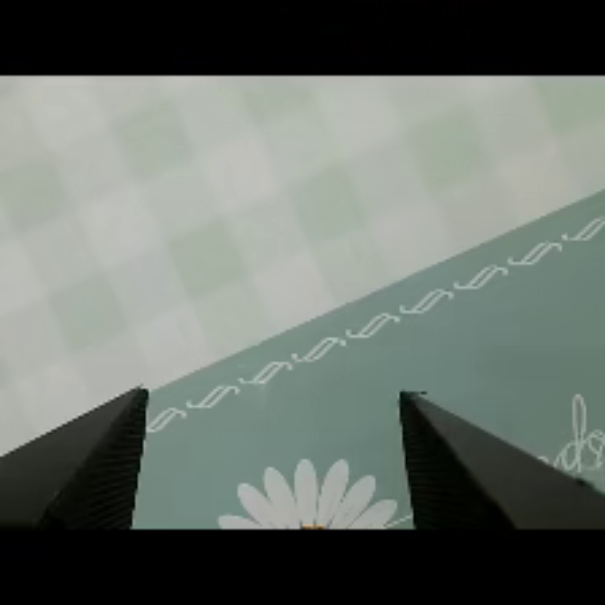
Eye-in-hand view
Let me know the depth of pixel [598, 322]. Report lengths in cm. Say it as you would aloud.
Thirty-nine centimetres
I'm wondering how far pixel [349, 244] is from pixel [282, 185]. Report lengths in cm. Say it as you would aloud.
Five centimetres
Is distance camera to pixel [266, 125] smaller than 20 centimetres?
No
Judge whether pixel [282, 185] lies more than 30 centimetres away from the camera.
Yes
